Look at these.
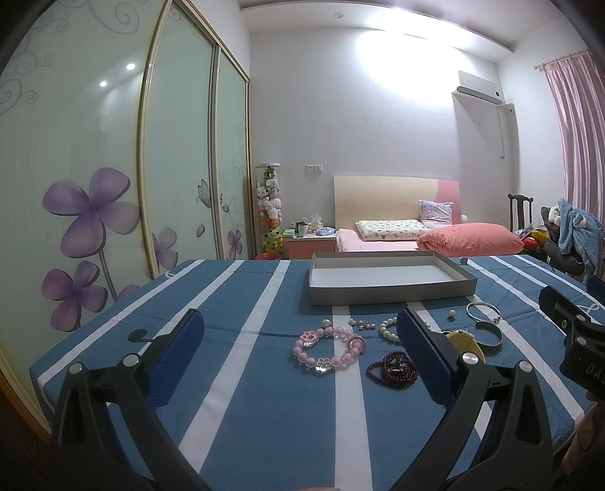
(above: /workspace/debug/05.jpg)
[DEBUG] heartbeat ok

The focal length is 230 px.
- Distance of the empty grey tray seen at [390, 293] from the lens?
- 36.2 cm
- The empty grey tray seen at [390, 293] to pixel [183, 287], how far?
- 42.2 cm
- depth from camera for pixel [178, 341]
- 7.8 cm
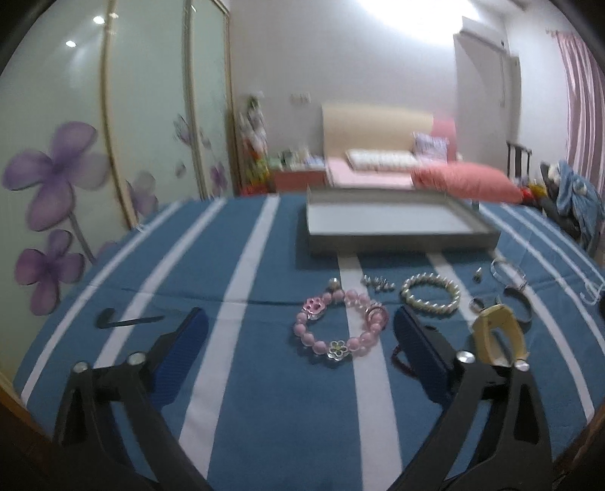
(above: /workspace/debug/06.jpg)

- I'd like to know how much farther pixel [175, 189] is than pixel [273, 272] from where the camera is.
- 88.5 cm
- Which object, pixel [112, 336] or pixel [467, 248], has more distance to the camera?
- pixel [467, 248]
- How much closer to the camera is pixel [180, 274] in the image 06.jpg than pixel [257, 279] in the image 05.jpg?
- 21.9 cm
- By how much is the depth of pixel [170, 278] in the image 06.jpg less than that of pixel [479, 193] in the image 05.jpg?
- 189.2 cm
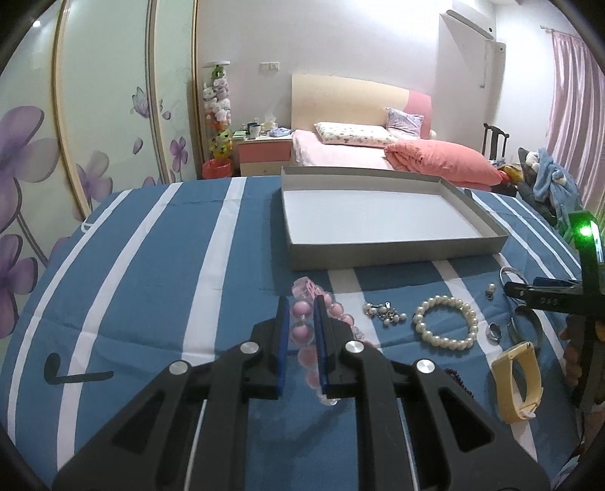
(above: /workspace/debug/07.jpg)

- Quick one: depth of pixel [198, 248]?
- 25.2 cm
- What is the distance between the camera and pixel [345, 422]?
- 12.0 cm
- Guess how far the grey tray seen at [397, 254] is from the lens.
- 23.0 cm
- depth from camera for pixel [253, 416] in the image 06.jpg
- 13.5 cm
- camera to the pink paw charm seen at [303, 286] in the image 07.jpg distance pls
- 13.0 cm
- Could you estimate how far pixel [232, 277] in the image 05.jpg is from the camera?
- 51.8 cm
